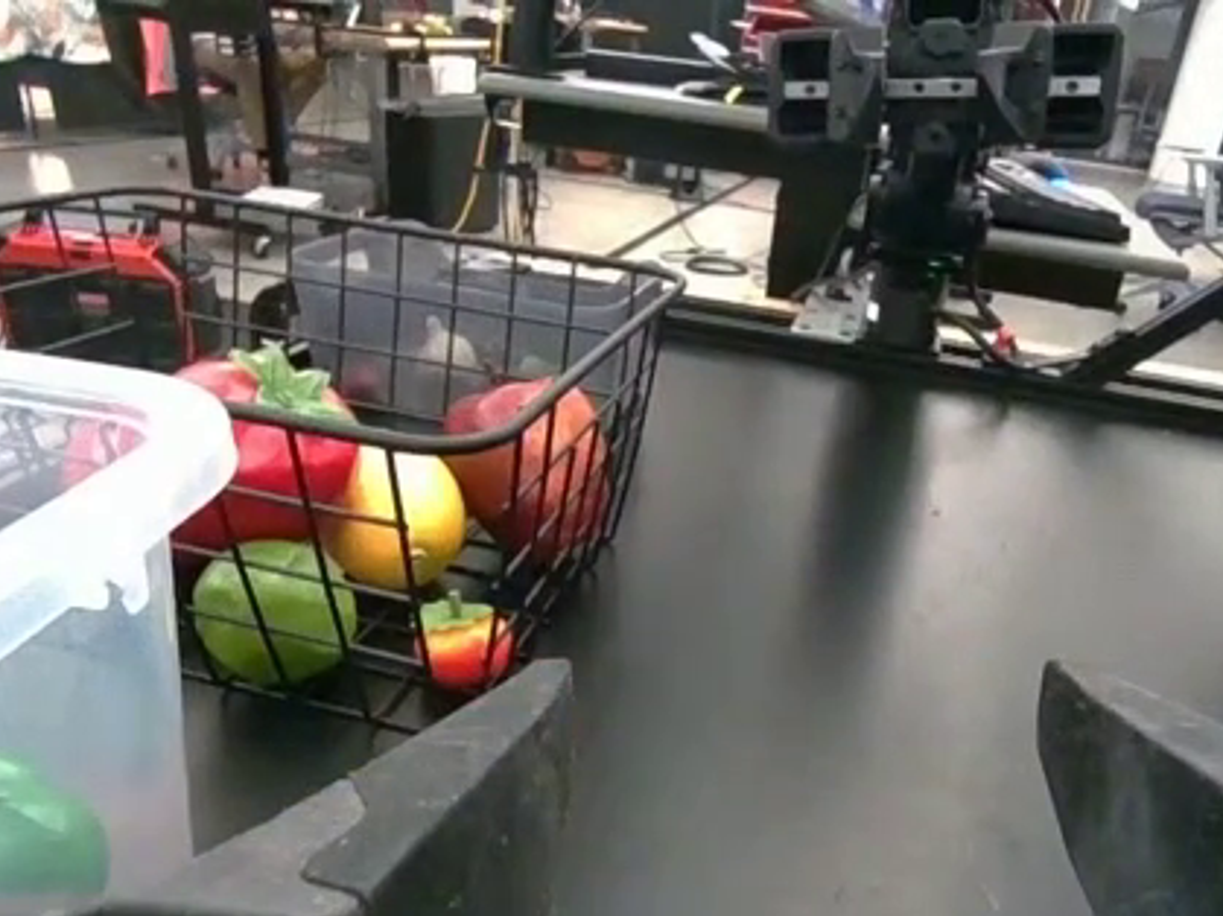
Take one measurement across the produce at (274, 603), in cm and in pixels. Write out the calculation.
Real size ≈ 5.0 cm
Opposite edges: (274, 541), (274, 684)
Apparent size = 684 - 541 = 143 px
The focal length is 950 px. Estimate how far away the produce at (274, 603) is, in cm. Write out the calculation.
Depth = focal length × real size / apparent size = 950 × 5.0 / 143 = 33.2 cm
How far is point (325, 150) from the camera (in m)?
4.73
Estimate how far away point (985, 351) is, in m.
0.73
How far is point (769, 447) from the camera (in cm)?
57.4
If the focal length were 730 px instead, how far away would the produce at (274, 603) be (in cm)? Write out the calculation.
Depth = focal length × real size / apparent size = 730 × 5.0 / 143 = 25.5 cm
